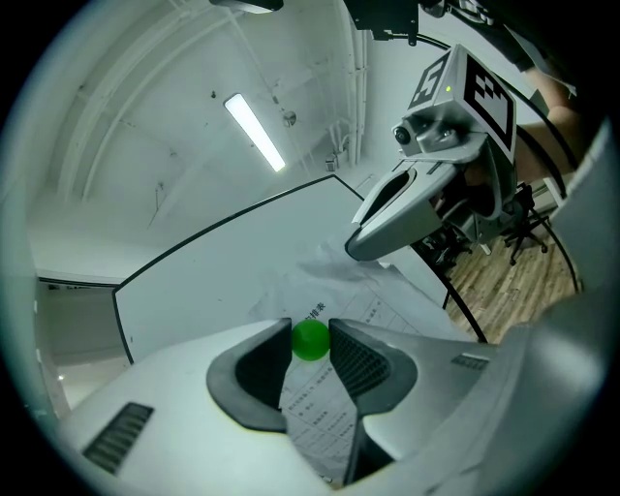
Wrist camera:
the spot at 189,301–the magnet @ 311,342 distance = 18 inches
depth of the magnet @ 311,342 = 3 inches
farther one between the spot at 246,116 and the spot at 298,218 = the spot at 246,116
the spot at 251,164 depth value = 93 inches
